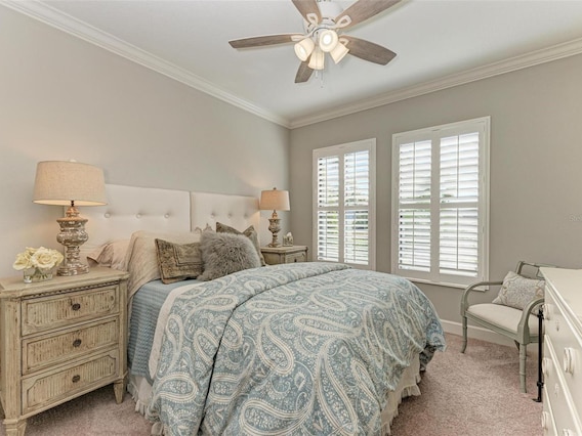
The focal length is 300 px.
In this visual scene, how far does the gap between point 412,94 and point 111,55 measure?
10.0 ft

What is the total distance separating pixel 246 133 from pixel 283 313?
2911mm

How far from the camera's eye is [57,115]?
2.14 meters

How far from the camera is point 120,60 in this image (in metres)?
2.53

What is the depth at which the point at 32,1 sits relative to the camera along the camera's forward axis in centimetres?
196

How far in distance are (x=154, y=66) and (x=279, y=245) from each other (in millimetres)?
2393

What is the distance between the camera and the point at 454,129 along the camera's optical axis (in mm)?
3210

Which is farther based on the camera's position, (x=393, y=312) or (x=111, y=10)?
(x=111, y=10)

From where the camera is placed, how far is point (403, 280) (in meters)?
2.18

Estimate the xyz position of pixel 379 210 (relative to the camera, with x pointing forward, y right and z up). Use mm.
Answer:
(3751, 1080, 92)

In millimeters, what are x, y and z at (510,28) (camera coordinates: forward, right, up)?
(2425, 1704, 1477)

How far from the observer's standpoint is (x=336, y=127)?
4.13 metres

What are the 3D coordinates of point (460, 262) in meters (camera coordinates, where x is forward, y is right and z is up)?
(3.18, 1.74, -0.46)

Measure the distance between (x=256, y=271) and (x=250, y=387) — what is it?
77 centimetres

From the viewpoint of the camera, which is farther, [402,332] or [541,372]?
[541,372]

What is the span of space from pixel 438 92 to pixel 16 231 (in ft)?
13.1

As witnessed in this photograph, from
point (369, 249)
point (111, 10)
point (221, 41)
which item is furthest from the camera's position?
point (369, 249)

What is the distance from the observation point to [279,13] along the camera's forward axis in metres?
2.15

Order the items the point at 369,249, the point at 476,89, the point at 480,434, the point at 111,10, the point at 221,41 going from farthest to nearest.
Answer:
the point at 369,249 > the point at 476,89 > the point at 221,41 > the point at 111,10 > the point at 480,434

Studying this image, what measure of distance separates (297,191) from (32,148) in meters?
3.14

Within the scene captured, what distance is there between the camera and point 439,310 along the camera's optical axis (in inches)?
133

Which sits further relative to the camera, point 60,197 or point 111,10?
point 111,10

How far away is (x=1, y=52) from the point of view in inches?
74.1
